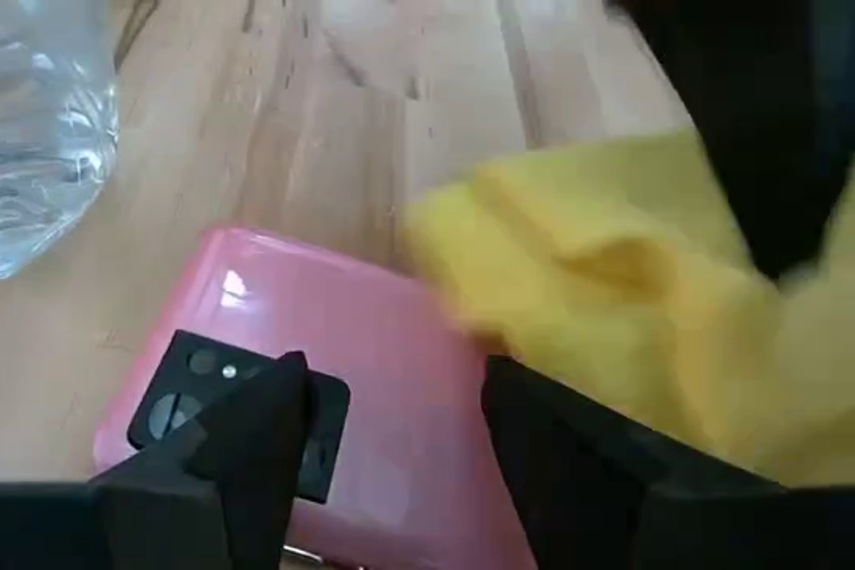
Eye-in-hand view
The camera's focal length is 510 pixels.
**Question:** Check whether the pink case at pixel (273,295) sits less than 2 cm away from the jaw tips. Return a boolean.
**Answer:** False

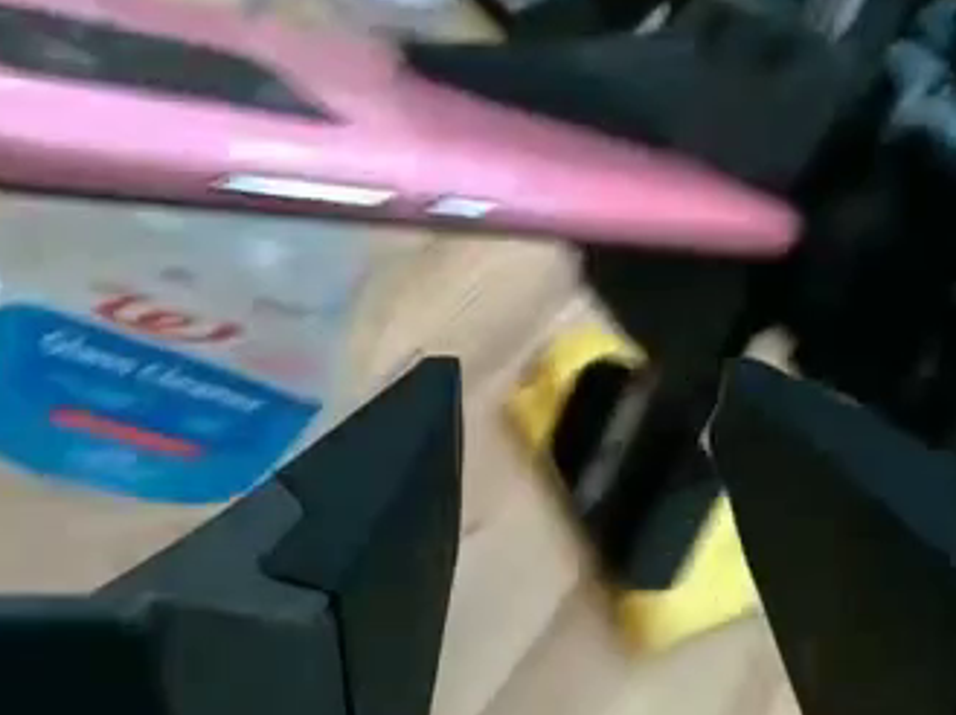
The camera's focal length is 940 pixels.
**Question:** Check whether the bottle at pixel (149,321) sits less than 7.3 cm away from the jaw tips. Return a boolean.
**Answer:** False

